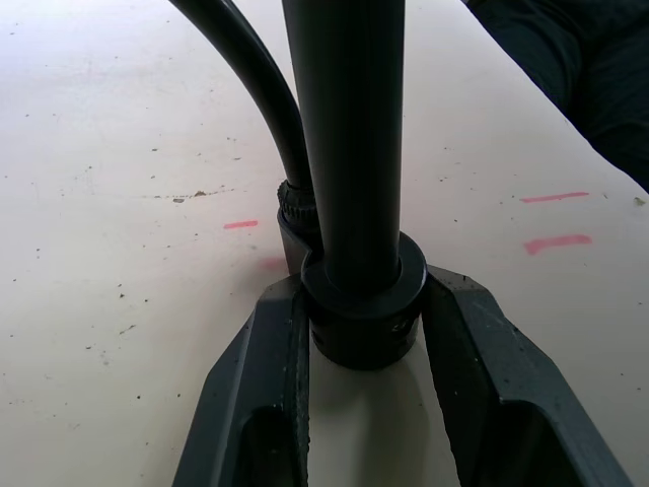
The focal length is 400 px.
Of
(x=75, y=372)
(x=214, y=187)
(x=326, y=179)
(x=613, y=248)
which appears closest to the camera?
(x=326, y=179)

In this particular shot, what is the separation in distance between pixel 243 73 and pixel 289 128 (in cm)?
1.3

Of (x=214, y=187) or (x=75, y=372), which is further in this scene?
(x=214, y=187)

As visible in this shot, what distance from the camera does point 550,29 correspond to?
0.551m

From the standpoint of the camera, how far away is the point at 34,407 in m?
0.096

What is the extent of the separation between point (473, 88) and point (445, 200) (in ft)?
0.287

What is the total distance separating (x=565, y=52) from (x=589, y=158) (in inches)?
19.91

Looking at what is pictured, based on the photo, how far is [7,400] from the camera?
0.097 m

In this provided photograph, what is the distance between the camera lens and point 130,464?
86mm

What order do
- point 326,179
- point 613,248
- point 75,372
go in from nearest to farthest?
1. point 326,179
2. point 75,372
3. point 613,248

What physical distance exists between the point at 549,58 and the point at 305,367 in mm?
625

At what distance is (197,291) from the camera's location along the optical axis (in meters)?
0.116

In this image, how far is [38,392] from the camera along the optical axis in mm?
98

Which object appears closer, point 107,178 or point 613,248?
point 613,248

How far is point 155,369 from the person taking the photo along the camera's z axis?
100 millimetres

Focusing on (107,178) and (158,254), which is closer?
(158,254)

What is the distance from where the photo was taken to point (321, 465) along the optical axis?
86mm

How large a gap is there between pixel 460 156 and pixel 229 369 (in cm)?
12.8

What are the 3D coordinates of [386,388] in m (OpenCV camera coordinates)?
(0.015, 0.035, 0.097)

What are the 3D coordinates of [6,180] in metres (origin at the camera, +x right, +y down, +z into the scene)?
(-0.128, -0.025, 0.156)

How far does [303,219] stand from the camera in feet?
0.298

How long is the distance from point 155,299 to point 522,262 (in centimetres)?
11.0

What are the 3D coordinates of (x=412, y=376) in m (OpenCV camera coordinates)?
(0.021, 0.033, 0.098)
